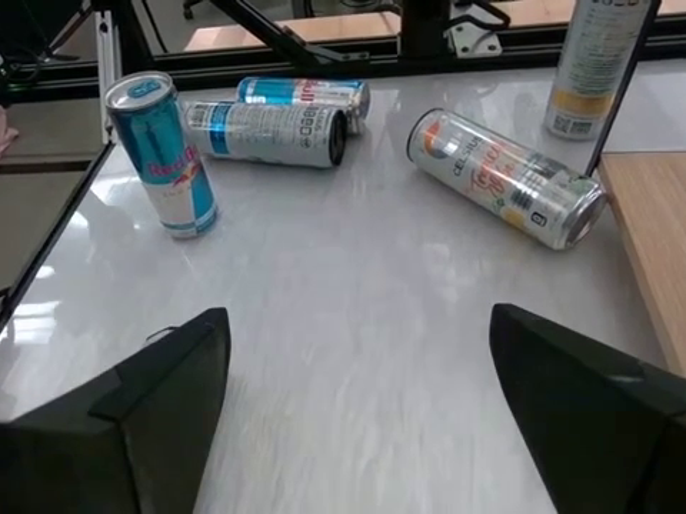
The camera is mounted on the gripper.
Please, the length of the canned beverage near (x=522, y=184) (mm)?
160
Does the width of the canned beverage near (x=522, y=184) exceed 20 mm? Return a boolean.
True
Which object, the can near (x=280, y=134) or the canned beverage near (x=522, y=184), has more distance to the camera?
can
